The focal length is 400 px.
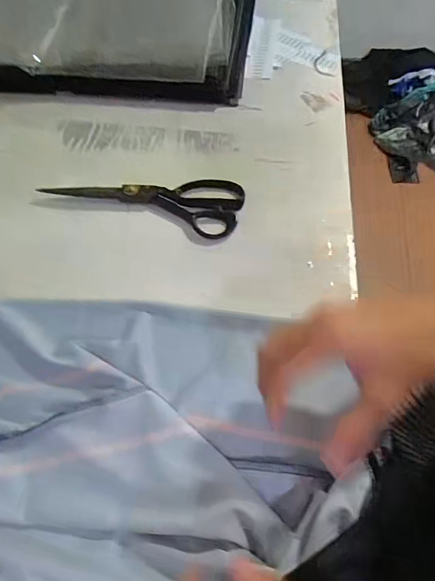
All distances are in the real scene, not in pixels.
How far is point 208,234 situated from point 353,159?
134.5cm

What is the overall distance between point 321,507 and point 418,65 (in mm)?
1910

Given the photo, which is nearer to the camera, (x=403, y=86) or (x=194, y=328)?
(x=194, y=328)

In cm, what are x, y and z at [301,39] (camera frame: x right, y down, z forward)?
(12.7, -37.9, 60.3)

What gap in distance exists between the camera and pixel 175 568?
300mm

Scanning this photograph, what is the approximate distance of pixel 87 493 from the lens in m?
0.33

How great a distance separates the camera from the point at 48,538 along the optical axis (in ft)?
1.05

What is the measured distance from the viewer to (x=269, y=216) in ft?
1.51

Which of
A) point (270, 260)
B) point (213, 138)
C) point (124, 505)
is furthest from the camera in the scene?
point (213, 138)

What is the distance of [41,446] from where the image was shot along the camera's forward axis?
34.5cm

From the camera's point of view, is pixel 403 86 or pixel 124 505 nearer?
pixel 124 505

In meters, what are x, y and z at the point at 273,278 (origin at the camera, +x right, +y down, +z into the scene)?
(0.061, -0.013, 0.436)

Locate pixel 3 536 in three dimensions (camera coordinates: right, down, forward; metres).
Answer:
(-0.172, 0.197, 0.320)

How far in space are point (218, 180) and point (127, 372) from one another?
0.25 meters

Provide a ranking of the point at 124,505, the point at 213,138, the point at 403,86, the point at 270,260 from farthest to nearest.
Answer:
the point at 403,86
the point at 213,138
the point at 270,260
the point at 124,505

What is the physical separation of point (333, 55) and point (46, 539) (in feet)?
2.21

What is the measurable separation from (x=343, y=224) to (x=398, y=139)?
1.43m

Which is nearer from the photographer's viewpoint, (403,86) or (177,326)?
(177,326)

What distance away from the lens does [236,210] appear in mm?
465

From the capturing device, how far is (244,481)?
0.33 meters

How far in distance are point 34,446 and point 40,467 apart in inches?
0.71

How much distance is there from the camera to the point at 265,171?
0.49 meters

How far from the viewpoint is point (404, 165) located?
5.265 feet
